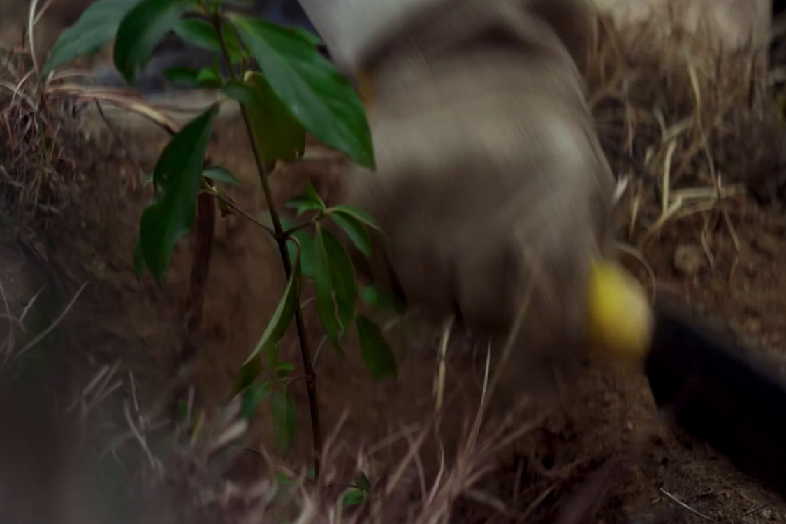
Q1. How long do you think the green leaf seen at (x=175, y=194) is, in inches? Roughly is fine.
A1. 2 inches

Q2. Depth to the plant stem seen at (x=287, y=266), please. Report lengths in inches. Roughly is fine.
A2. 17 inches

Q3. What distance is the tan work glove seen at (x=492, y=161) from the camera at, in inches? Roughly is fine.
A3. 18 inches

